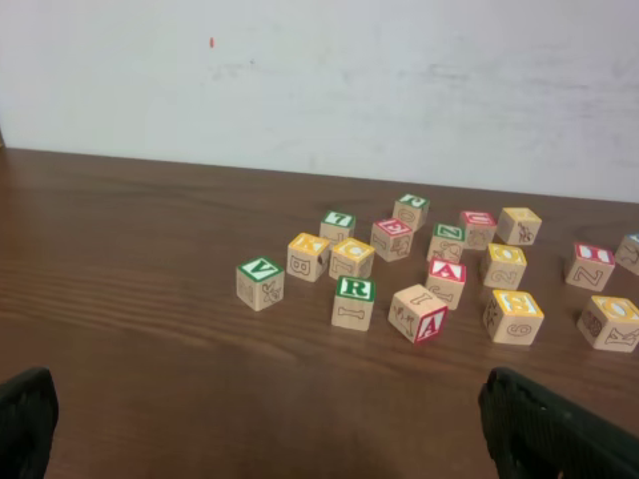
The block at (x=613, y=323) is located 34 cm from the end effector's fingertips.
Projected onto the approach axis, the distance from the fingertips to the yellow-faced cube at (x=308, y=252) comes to 27 cm.
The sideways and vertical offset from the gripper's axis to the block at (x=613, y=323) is 26 cm to the right and 12 cm down.
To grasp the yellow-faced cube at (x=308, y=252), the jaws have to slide right.
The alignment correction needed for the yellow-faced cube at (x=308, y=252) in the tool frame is 4 cm to the right and 11 cm down.
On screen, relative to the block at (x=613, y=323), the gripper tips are lower.
